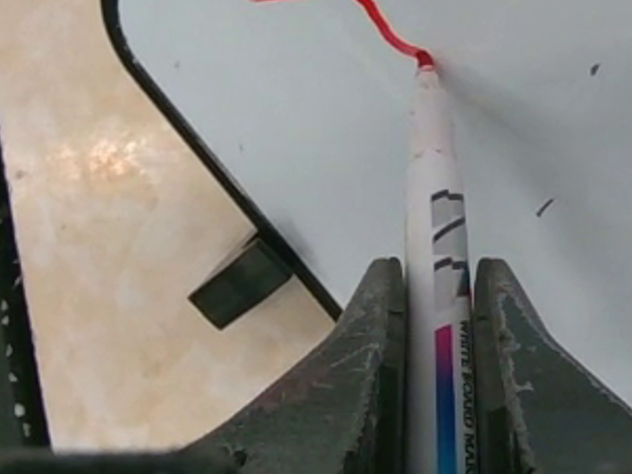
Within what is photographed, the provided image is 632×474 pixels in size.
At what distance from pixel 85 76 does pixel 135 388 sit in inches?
3.58

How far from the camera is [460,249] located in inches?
5.50

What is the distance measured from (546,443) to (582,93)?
0.101 metres

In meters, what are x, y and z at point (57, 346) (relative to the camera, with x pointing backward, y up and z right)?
(-0.280, -0.030, -0.072)

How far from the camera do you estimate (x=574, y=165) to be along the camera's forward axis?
17.2cm

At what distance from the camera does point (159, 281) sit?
0.277 metres

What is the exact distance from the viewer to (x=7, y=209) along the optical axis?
0.279 metres

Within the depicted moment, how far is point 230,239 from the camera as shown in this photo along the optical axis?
275 mm

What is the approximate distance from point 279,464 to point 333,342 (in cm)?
3.6

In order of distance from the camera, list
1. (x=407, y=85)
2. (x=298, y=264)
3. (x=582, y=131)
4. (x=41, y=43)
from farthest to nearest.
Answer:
(x=41, y=43), (x=298, y=264), (x=407, y=85), (x=582, y=131)

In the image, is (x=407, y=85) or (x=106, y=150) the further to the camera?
(x=106, y=150)

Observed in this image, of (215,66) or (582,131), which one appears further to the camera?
(215,66)

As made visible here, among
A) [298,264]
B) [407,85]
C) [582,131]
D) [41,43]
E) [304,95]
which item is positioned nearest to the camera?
[582,131]

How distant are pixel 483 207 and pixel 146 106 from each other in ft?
0.393

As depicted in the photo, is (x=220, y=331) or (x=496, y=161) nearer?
(x=496, y=161)

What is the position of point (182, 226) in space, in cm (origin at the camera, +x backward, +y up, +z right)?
(-27.6, 0.4, -3.7)

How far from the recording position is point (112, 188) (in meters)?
0.276

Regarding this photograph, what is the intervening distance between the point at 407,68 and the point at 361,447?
123 millimetres

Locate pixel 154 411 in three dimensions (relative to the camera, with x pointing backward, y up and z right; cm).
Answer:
(-28.0, -5.0, -4.5)

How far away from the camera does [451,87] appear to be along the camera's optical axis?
182 millimetres

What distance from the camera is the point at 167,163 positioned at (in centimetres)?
27.5

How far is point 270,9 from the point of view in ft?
0.668
